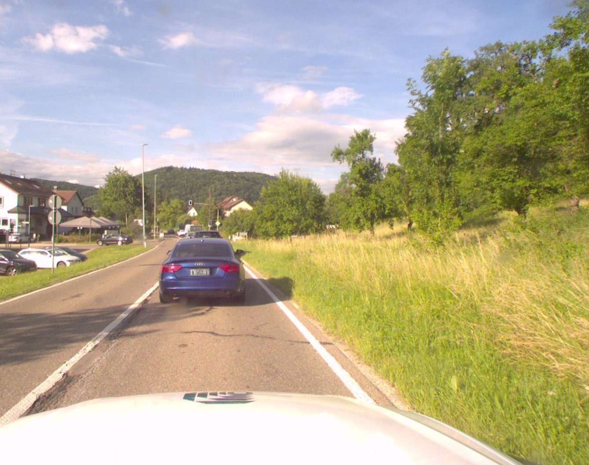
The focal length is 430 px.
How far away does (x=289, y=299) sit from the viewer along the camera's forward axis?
31.7 feet

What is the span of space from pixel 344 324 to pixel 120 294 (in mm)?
5863

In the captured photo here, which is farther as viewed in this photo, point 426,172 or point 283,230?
point 283,230

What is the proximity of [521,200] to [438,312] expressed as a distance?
18931 millimetres

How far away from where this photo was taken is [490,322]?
593 cm

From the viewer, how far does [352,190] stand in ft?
113

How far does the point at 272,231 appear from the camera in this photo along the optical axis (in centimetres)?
3539

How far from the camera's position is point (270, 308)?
8.38 metres

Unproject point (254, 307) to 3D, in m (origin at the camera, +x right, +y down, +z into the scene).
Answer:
(-0.87, 1.47, 8.41)

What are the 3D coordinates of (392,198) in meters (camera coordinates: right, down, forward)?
(6.57, -2.42, 32.28)

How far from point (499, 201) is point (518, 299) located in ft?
58.2

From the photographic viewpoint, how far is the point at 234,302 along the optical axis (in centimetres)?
850

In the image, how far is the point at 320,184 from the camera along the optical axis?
50.6 m

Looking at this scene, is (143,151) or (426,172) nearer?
(426,172)

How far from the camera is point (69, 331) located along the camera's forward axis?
6.03 metres

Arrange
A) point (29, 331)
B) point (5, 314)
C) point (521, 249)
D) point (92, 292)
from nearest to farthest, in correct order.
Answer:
point (29, 331)
point (5, 314)
point (92, 292)
point (521, 249)

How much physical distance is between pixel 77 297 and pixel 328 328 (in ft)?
20.0

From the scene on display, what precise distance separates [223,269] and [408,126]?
356 inches

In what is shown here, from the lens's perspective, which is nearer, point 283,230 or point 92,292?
point 92,292

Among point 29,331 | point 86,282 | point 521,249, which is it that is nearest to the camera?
point 29,331

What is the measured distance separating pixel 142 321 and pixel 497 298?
5239 millimetres

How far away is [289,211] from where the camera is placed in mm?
36958

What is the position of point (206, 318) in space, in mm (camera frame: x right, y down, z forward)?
(-1653, 1549, 7581)
